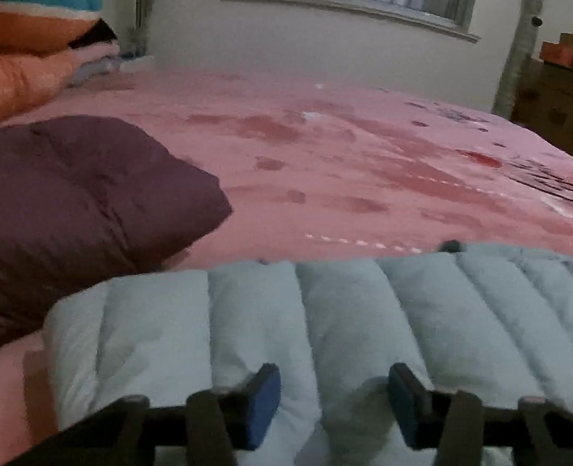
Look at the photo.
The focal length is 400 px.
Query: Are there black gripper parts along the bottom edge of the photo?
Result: Yes, there are.
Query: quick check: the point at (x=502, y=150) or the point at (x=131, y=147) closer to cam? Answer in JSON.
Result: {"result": "point at (x=131, y=147)"}
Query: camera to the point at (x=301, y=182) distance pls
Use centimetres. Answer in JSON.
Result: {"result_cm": 45.0}
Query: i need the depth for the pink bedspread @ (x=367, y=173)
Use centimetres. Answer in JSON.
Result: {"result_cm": 49.4}
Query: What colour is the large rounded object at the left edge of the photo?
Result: Dark purplish brown
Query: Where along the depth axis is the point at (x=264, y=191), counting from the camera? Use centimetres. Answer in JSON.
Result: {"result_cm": 41.9}
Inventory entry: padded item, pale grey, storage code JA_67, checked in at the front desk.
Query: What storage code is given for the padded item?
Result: JA_67
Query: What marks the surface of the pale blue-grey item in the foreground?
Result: Lengthwise seams or ridges
